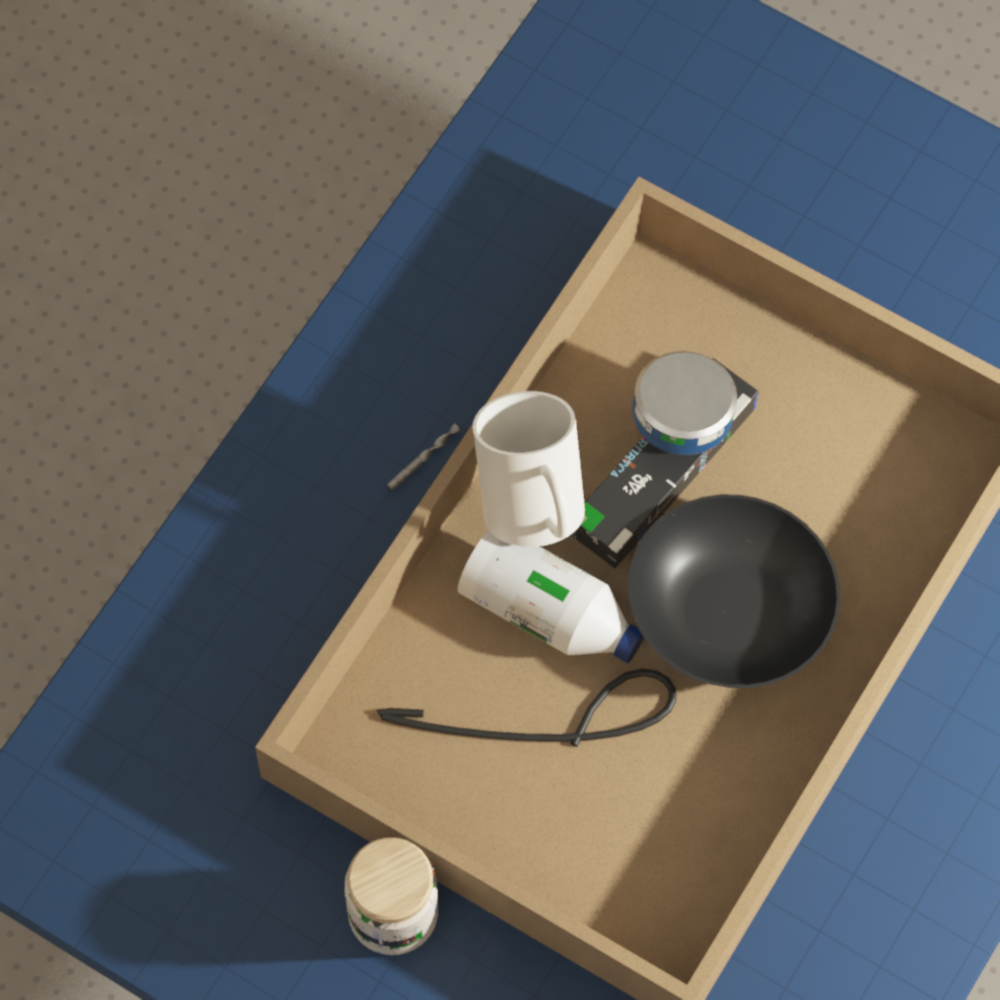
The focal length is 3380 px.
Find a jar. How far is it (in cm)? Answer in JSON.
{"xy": [391, 896], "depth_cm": 260.6}
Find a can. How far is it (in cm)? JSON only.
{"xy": [684, 403], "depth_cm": 279.0}
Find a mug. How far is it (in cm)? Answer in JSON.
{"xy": [529, 468], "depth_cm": 269.0}
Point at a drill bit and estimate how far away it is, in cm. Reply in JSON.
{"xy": [420, 459], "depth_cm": 285.0}
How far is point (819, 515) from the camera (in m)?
2.836
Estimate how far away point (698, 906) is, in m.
2.703
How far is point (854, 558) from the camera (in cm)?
282.1
